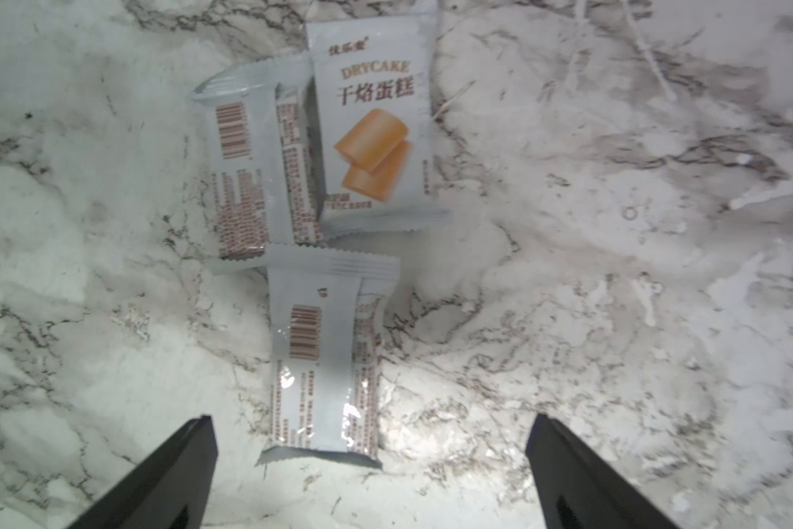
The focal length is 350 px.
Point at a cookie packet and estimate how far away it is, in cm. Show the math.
Position in the image: (331, 287)
Edge pixels: (293, 457), (310, 247)
Apparent span = sqrt((310 - 293)^2 + (457 - 247)^2) = 211 px
True span ≈ 8.5 cm
Distance from the camera = focal length * true span / apparent span = 350 * 8.5 / 211 = 14.1 cm
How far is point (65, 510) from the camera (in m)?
0.167
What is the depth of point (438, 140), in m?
0.151
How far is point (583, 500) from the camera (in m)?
0.071
